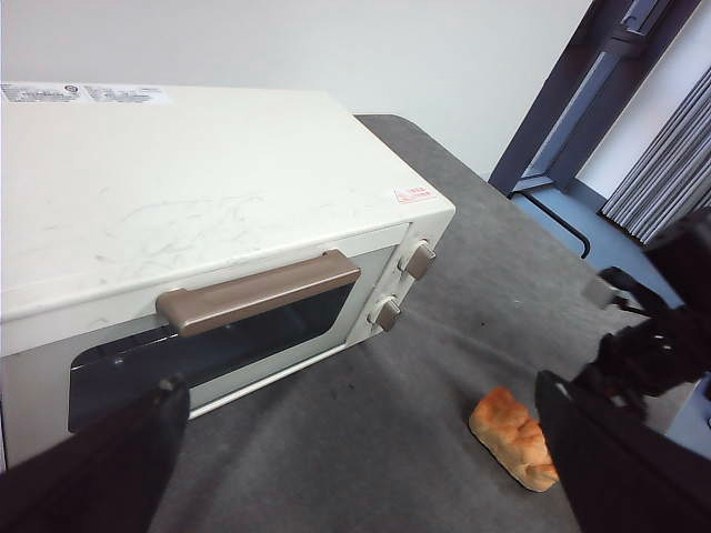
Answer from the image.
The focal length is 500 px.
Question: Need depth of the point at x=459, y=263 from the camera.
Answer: 0.781 metres, roughly.

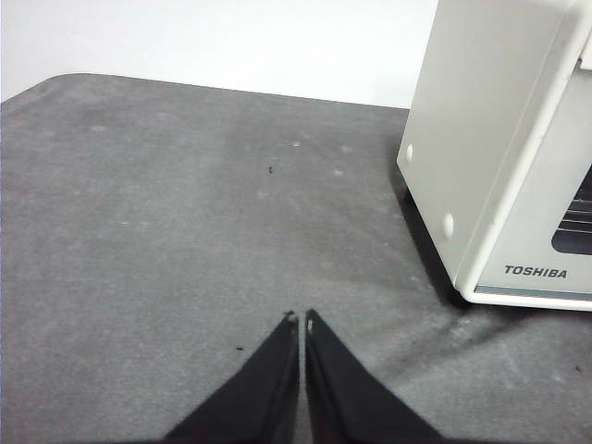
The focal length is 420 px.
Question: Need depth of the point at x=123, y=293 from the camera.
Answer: 0.284 metres, roughly.

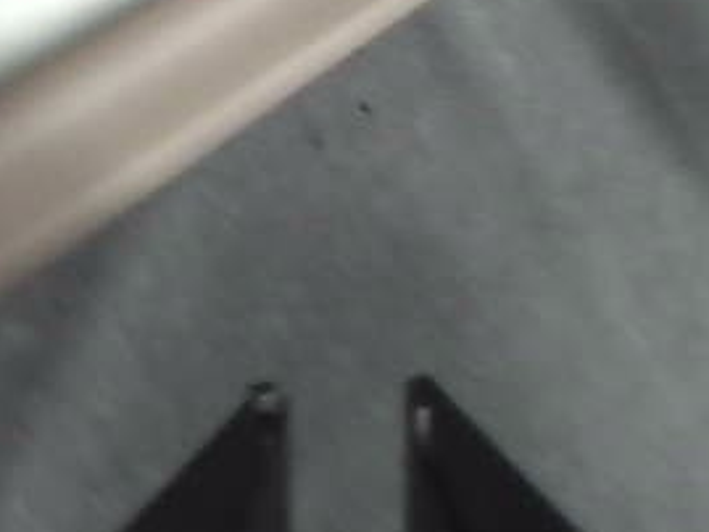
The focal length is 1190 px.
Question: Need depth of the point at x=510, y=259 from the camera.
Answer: 0.434 metres, roughly.

